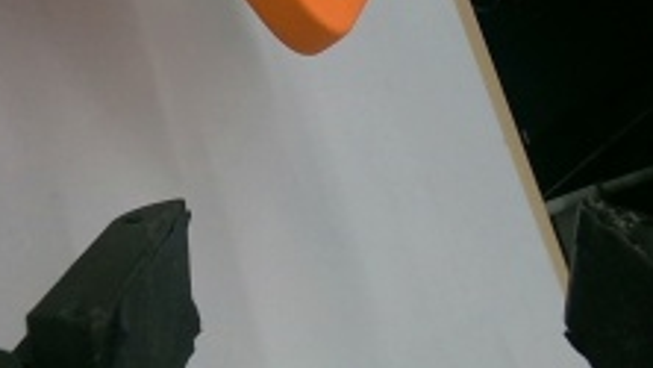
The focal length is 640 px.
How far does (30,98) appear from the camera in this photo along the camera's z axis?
0.17 m

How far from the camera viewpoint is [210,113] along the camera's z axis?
22.8 cm

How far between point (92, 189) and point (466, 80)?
308 millimetres

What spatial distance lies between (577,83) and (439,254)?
1694 mm

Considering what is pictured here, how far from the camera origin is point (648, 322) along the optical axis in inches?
3.17

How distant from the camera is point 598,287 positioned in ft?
0.30

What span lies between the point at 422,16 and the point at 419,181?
137 mm

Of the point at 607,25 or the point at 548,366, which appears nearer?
the point at 548,366

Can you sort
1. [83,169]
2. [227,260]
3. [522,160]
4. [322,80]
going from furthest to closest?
[522,160] > [322,80] > [227,260] > [83,169]

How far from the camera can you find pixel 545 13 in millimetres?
1916

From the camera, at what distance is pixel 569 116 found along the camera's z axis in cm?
185.4

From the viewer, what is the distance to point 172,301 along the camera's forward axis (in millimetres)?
88

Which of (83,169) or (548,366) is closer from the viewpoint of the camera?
(83,169)

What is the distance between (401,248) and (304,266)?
0.07 metres

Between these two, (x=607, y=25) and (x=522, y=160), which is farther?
(x=607, y=25)

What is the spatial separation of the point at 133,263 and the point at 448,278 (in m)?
0.26

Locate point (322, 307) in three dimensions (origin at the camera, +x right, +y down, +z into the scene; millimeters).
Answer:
(-2, 46, 236)

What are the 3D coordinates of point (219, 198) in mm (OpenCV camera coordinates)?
(-36, 5, 216)

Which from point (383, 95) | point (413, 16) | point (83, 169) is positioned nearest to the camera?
point (83, 169)

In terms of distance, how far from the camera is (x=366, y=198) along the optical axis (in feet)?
0.94

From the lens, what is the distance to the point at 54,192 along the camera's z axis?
0.556 ft

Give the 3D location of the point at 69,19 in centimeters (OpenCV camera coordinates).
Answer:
(-7.8, -5.0, 19.5)

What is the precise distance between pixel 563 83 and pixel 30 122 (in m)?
1.88
